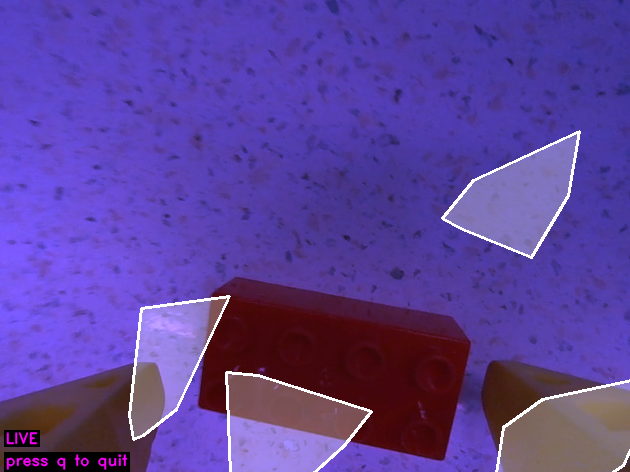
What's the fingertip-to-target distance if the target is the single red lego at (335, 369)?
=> 0.005 meters
